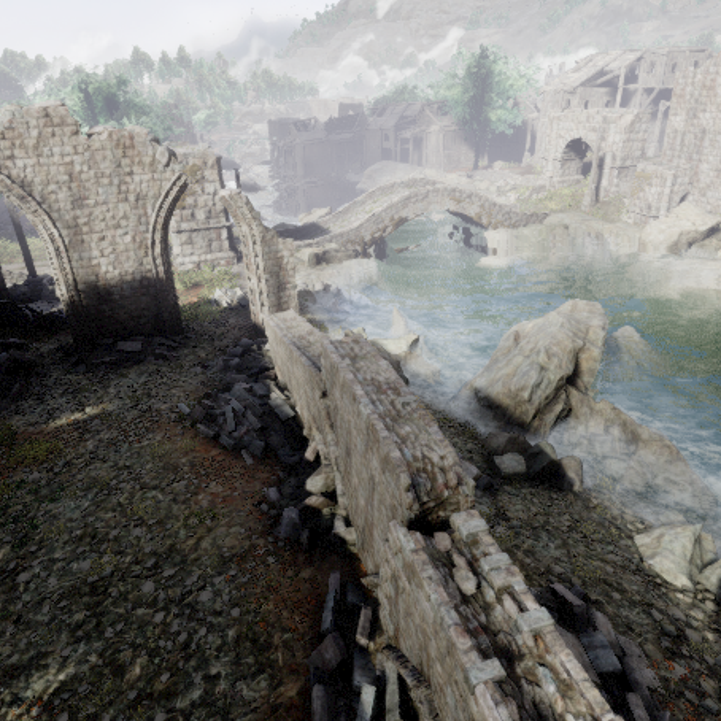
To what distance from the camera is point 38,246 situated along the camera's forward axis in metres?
32.8

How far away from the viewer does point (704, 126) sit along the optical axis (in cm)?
3062

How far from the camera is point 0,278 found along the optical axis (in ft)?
77.3

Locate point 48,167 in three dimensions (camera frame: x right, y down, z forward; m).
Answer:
(-8.94, -5.55, 14.18)

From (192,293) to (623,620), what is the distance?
20.7 metres

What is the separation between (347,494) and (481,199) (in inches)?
1203

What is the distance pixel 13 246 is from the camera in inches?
1259

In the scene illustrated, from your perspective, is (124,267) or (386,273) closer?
(124,267)

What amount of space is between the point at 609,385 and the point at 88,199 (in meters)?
19.0

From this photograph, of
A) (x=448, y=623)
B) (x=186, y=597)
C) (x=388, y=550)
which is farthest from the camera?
(x=186, y=597)

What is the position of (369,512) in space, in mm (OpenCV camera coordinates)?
(126, 2191, 7622)

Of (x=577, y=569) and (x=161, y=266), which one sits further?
(x=161, y=266)

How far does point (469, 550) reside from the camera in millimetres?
5281

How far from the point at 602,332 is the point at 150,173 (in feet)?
49.1

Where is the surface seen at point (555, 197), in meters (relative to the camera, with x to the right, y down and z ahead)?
(15.82, -13.33, 40.46)

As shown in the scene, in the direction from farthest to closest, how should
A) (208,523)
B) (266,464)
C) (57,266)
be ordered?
(57,266)
(266,464)
(208,523)

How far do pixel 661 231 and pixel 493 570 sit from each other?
30785mm

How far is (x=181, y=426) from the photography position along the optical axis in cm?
1262

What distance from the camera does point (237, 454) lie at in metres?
11.5

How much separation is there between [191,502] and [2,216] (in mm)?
55897

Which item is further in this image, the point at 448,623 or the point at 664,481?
the point at 664,481

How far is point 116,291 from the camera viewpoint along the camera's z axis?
53.9 ft

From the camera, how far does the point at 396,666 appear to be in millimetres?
5921
